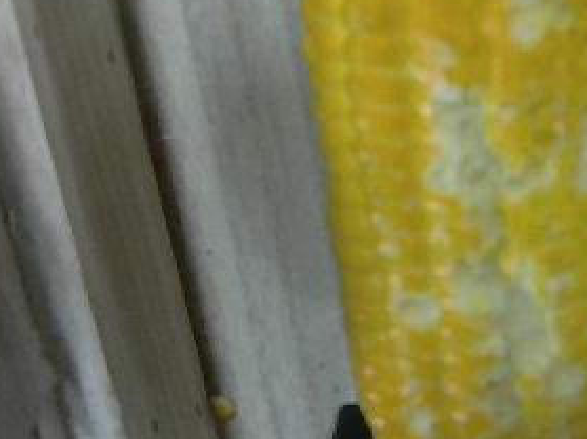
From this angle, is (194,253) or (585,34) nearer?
(585,34)

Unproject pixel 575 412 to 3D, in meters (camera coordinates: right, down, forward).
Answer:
(0.036, 0.025, 0.126)

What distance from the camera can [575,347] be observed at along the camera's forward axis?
0.399ft

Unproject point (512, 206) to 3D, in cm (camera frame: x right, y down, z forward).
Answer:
(2.6, -0.1, 11.6)

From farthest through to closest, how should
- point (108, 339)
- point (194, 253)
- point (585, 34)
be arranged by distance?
point (194, 253) → point (108, 339) → point (585, 34)

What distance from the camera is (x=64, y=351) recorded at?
15.4 centimetres

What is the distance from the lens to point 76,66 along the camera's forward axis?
15.4 cm

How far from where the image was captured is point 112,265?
161mm

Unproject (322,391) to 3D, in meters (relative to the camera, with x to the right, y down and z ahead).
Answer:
(0.006, 0.033, 0.196)

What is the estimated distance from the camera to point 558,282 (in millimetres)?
119

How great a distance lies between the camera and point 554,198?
11.5cm

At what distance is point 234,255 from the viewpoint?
0.188m

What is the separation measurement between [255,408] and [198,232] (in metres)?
0.038

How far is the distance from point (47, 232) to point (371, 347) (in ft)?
0.165

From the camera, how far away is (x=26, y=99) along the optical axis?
14.2cm

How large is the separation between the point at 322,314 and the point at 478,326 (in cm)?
7.0

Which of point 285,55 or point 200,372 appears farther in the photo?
point 200,372

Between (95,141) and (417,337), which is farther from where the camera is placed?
(95,141)

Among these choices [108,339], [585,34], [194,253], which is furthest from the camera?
[194,253]

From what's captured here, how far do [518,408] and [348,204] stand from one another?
3.4 cm

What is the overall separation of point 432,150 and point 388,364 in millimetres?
31

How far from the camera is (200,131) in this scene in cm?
17.9
